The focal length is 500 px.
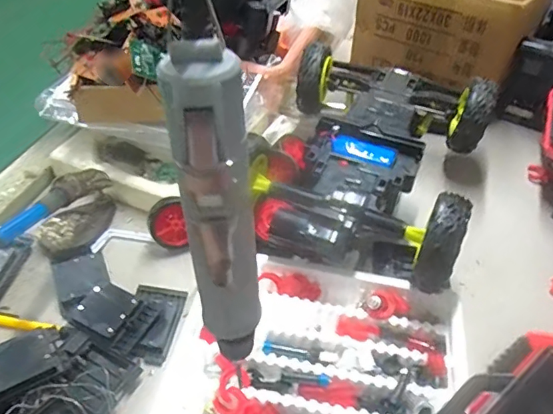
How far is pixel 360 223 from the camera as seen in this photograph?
0.48 metres

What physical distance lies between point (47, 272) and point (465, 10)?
2.008 ft

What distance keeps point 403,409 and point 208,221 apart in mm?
295

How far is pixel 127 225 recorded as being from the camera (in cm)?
59.9

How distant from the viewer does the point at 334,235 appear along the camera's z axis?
0.47 metres

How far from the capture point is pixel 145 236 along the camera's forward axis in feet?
1.92

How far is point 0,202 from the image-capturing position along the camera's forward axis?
1.944ft

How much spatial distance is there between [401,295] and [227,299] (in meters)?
0.28

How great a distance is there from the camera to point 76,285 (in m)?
0.52

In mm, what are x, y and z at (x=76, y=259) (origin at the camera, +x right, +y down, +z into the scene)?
(-220, 58, 551)

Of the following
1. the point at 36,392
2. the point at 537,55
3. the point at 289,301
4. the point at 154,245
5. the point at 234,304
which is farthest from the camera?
the point at 537,55

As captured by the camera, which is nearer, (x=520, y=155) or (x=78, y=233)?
(x=78, y=233)

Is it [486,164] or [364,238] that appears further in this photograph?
[486,164]

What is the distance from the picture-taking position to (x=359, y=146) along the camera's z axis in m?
0.59

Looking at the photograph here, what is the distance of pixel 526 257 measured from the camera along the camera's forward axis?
23.00 inches

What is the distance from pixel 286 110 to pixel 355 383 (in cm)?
44.7

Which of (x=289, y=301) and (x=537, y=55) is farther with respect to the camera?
(x=537, y=55)

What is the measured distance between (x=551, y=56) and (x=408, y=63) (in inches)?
7.43

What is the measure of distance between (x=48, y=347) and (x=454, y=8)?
2.070 ft

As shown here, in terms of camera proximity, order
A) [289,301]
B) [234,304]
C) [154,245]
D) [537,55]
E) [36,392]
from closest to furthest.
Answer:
1. [234,304]
2. [36,392]
3. [289,301]
4. [154,245]
5. [537,55]

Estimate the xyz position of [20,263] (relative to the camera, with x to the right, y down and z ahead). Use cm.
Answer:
(-28.1, 6.2, 54.8)

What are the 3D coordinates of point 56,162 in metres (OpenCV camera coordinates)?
(-0.275, -0.056, 0.625)

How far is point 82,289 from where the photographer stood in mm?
514
